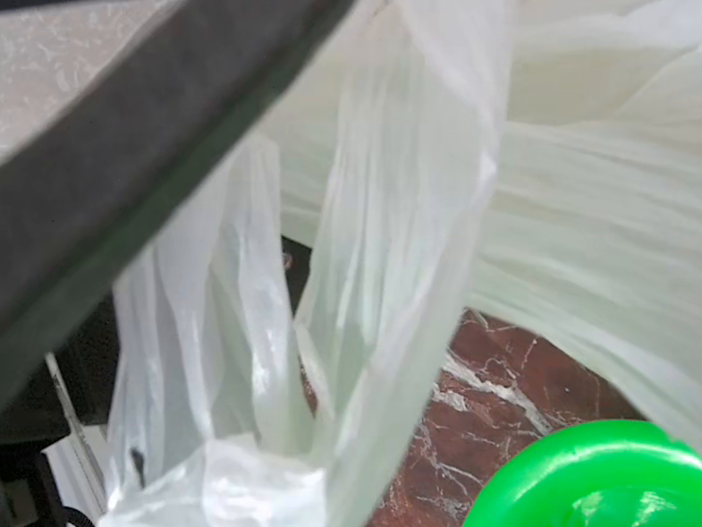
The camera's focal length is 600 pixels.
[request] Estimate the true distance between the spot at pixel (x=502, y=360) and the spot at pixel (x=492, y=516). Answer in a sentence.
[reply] The Euclidean distance from the spot at pixel (x=502, y=360) to the spot at pixel (x=492, y=516) measures 123 millimetres.
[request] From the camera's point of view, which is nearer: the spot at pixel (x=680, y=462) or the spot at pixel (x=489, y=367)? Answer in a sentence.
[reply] Measured from the camera, the closer of the spot at pixel (x=680, y=462) and the spot at pixel (x=489, y=367) is the spot at pixel (x=680, y=462).
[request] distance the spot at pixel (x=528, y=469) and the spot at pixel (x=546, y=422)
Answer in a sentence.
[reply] The segment joining the spot at pixel (x=528, y=469) and the spot at pixel (x=546, y=422) has a length of 102 millimetres.
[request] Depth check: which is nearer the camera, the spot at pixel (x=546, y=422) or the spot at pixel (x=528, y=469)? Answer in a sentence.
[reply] Between the spot at pixel (x=546, y=422) and the spot at pixel (x=528, y=469), the one closer to the camera is the spot at pixel (x=528, y=469).
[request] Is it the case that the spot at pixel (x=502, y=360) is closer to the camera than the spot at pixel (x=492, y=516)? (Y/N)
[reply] N
